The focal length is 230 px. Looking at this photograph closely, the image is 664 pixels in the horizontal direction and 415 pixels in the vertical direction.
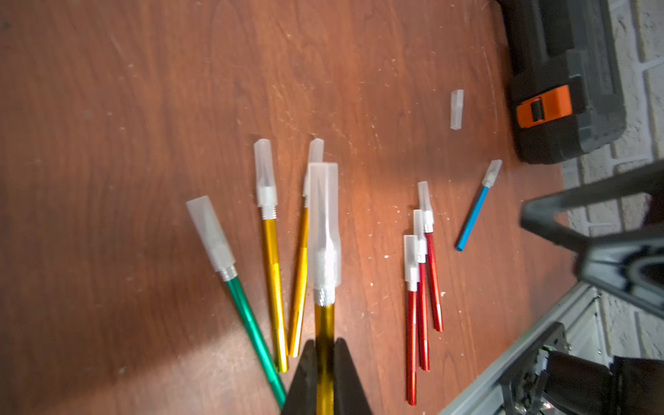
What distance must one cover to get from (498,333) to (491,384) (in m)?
0.057

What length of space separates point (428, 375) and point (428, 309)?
0.059 metres

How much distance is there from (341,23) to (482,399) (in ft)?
1.323

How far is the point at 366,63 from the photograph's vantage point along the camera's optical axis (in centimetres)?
21.6

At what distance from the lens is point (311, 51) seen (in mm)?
186

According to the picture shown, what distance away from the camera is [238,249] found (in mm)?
148

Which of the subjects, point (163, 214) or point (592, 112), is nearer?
point (163, 214)

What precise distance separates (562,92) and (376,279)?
34.2 cm

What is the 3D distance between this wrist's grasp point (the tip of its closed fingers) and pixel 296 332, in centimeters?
6.8

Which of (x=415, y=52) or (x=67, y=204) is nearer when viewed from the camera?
(x=67, y=204)

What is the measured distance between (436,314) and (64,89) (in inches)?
12.05

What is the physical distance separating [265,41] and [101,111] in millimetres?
109

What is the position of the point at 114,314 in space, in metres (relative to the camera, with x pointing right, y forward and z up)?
(-0.106, 0.117, -0.047)

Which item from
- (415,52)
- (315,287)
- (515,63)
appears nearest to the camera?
(315,287)

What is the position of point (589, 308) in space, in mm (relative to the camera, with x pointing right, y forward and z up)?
(546, 482, -182)

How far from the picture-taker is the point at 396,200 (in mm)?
222

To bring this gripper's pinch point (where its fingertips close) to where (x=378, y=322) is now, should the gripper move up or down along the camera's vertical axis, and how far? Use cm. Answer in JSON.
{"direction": "down", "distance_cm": 3.7}

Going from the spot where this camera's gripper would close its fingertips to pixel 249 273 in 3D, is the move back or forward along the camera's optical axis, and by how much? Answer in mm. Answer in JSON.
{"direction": "forward", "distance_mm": 55}

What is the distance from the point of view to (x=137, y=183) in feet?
0.412

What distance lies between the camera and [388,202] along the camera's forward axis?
217 millimetres

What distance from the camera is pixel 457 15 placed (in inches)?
11.85

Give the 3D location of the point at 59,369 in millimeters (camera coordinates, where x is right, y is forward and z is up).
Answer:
(-122, 106, -66)

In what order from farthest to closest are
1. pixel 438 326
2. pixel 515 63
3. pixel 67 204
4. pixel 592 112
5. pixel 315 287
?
1. pixel 515 63
2. pixel 592 112
3. pixel 438 326
4. pixel 67 204
5. pixel 315 287

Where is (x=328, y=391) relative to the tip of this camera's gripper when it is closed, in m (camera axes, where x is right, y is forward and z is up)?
(0.000, -0.029, 0.003)

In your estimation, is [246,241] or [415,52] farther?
[415,52]

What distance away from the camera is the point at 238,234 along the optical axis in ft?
0.489

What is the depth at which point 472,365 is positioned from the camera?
268 millimetres
